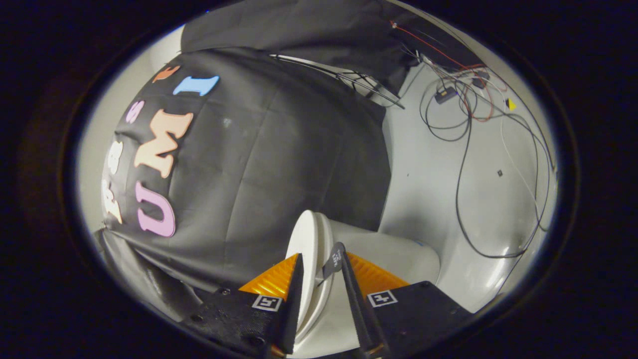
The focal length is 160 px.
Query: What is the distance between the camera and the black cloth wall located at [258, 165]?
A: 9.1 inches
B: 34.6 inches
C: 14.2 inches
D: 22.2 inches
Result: D
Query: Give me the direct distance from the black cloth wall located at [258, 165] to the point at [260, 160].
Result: 0.9 inches
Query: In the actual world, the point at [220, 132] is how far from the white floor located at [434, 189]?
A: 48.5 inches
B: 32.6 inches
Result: B
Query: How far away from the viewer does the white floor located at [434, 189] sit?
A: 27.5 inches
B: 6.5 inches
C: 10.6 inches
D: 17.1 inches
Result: D
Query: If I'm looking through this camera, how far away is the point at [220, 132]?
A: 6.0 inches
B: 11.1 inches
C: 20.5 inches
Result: C
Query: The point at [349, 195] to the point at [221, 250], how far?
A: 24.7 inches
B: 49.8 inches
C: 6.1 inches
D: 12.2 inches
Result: A
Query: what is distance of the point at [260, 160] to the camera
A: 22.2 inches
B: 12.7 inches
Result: A
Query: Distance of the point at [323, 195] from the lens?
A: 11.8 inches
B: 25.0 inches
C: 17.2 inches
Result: B
